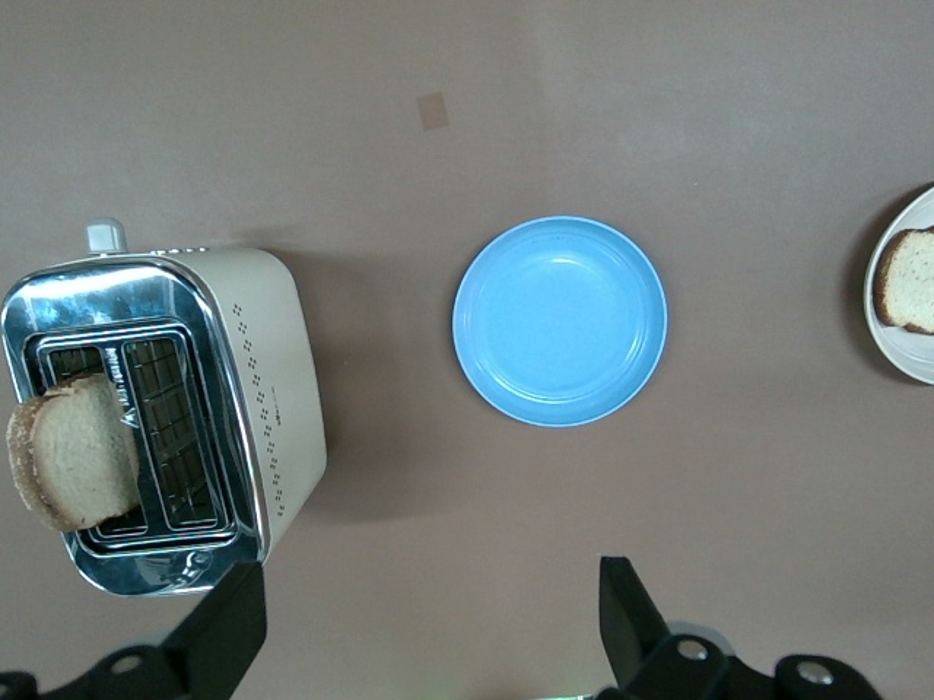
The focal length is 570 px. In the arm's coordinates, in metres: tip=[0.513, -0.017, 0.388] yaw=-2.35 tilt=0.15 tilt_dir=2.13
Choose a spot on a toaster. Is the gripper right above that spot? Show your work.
Toaster: pixel (196, 334)
Where the gripper would land: (474, 327)
Error right in the picture ≈ -0.179 m
Error up in the picture ≈ 0.030 m
Picture right, in the arm's axes = (cos(yaw), sin(yaw)) = (cos(-2.35), sin(-2.35)) = (-0.703, -0.711)
Picture up, in the arm's axes = (-sin(yaw), cos(yaw)) = (0.711, -0.703)
Move = error right × picture right + error up × picture up = -0.179 × (-0.703, -0.711) + 0.030 × (0.711, -0.703) = (0.147, 0.106) m
Goal = tip + move = (0.513, -0.017) + (0.147, 0.106) = (0.660, 0.089) m
Length of the move = √(0.147² + 0.106²) = 0.181 m
Lined up (within 0.02 m)? 0.181 ≥ 0.02, so no
